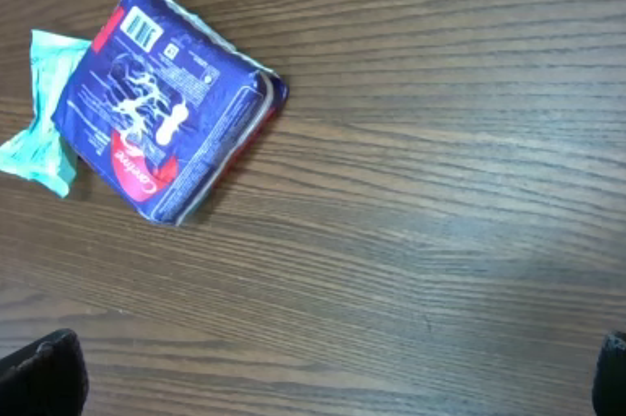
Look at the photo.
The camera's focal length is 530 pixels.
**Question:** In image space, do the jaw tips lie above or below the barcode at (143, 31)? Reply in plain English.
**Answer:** In the picture, the jaw tips are below the barcode at (143, 31).

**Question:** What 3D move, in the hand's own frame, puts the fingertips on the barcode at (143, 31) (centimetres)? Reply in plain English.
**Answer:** In gripper coordinates, the offset from the fingertips to the barcode at (143, 31) is 13.1 cm left, 0.7 cm up and 28.5 cm forward.

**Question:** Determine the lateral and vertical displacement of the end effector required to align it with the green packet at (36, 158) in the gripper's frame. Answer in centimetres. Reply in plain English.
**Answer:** To line the gripper up with the green packet at (36, 158) in its own frame, it should move 23.9 cm left and 9.5 cm down.

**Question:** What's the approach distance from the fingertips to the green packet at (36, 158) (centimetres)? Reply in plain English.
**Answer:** Depth-wise, along the approach, the green packet at (36, 158) lies in front of the fingers by 30.5 cm.

